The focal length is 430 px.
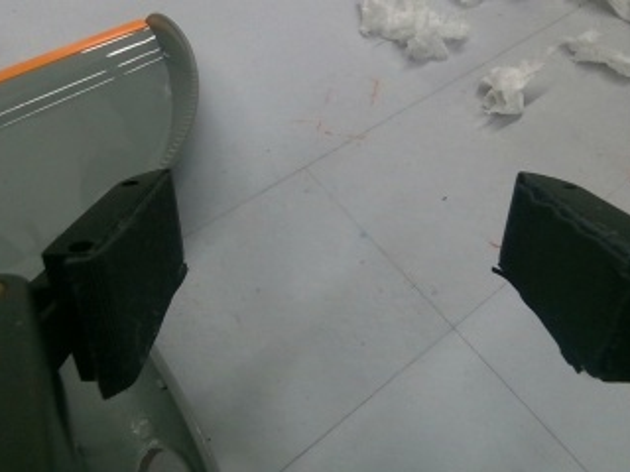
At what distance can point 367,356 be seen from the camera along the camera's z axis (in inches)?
5.99

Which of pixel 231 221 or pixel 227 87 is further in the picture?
pixel 227 87

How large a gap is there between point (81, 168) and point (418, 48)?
7.20 inches

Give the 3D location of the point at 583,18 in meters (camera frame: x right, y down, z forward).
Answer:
(0.157, -0.127, 0.247)

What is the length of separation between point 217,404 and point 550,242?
4.49 inches

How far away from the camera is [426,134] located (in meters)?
0.20

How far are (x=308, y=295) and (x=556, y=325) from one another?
0.09 m

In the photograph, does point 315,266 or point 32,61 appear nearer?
point 315,266

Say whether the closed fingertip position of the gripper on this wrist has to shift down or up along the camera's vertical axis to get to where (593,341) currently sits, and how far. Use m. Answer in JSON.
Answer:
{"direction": "down", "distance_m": 0.024}

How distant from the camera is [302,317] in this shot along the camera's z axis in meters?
0.16

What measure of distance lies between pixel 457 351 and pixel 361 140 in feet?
0.34

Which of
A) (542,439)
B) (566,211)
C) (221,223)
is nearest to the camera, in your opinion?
(566,211)

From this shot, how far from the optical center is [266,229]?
17.8cm

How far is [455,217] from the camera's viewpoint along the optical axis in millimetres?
181

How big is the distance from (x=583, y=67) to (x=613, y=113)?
33mm

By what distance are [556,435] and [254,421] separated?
9.9 centimetres

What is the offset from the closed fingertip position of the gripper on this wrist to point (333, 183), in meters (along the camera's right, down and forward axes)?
(0.003, -0.019, 0.082)

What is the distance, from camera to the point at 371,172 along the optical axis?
0.632 ft

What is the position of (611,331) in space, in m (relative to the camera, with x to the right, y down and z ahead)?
(0.052, 0.017, 0.074)

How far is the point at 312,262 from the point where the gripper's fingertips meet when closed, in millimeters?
65

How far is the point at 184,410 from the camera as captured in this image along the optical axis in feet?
0.35

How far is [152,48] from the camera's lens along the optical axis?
0.23 m

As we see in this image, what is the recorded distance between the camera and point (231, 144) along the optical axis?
20.1 cm

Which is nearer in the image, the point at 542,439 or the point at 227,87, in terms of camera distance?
the point at 542,439

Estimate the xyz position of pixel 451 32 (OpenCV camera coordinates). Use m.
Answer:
(0.077, -0.115, 0.239)

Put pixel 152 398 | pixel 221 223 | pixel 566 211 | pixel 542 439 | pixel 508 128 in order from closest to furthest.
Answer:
1. pixel 566 211
2. pixel 152 398
3. pixel 542 439
4. pixel 221 223
5. pixel 508 128

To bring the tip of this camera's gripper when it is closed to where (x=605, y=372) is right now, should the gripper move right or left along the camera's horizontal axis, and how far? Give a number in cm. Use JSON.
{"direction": "right", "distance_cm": 4.7}
